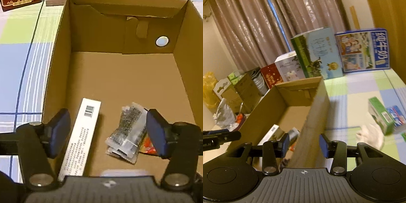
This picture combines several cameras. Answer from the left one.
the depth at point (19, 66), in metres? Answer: Estimated at 0.412 metres.
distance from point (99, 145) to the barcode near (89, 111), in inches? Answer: About 2.1 inches apart.
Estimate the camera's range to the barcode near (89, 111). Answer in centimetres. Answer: 31.4 centimetres.
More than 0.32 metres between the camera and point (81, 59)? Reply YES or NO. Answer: YES
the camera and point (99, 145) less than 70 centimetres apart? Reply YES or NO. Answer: YES
